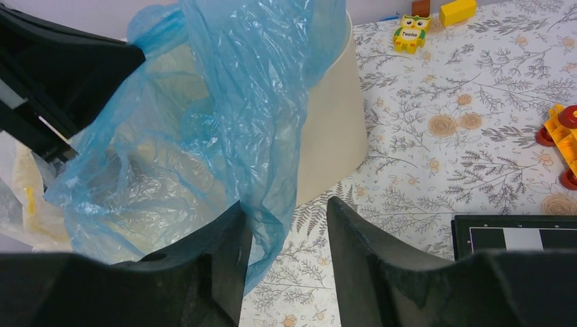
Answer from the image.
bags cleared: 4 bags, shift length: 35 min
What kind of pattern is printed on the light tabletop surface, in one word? Floral
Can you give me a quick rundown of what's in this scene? A crumpled, see-through blue plastic bag hangs in front of a pale rounded container, with black gripper parts at the left and bottom. The surface to the right has a few colorful toy-like items on it, plus a black-framed object with white areas near the lower right.
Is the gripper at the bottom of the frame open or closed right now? Open, at least partly
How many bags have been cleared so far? 4 bags
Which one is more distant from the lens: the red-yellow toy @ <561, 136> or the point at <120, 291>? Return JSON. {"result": "red-yellow toy @ <561, 136>"}
